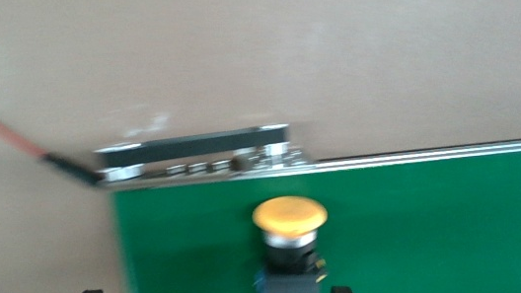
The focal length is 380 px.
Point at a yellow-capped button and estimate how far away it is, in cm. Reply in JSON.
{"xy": [290, 216], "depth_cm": 23.3}
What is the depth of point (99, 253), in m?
0.315
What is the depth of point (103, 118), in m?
0.296
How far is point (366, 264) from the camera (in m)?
0.248
